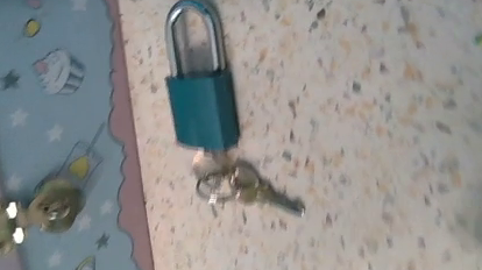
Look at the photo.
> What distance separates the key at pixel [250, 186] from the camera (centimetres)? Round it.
15 centimetres
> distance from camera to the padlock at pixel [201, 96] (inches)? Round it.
6 inches
